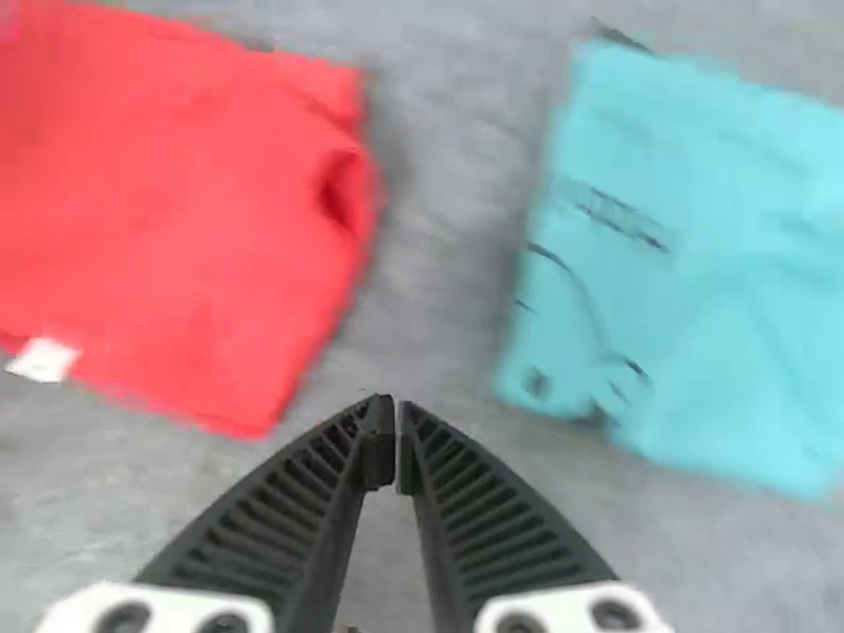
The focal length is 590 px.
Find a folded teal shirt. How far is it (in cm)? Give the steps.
Pixel: (685, 251)
Opposite edges: (658, 463), (745, 82)
Span in the image = √((745 - 658)² + (463 - 82)²) = 391 px
Physical span ≈ 16.6 cm
Depth = focal length × physical span / span in the image = 590 × 16.6 / 391 = 25.0 cm
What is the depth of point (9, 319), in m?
0.24
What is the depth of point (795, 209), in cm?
25.3
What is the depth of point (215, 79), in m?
0.26
